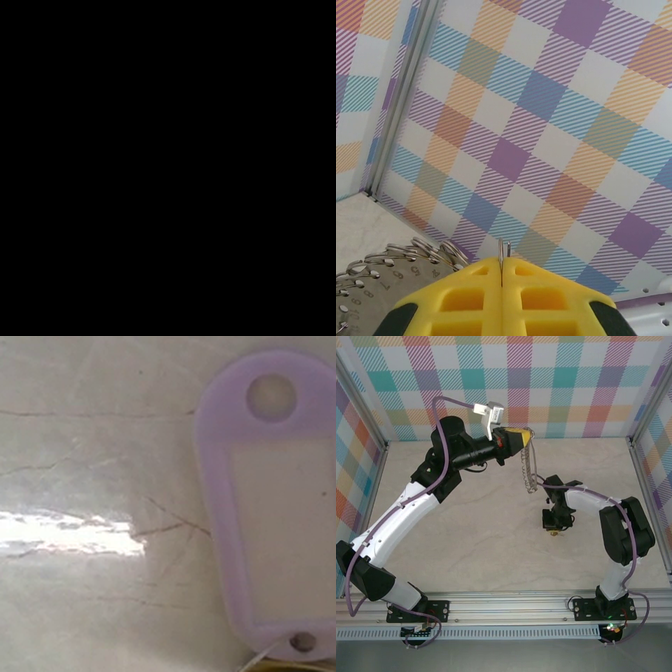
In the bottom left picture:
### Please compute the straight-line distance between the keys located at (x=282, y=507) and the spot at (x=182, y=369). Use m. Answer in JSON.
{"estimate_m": 0.024}

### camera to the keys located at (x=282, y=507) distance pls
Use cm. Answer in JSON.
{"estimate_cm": 8.4}

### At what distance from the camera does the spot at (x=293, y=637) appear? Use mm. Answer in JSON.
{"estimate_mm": 95}

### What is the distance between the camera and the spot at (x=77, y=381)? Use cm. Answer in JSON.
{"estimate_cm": 8.1}

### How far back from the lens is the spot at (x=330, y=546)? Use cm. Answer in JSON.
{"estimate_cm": 8.6}

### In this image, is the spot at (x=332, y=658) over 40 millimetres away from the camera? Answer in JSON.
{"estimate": true}

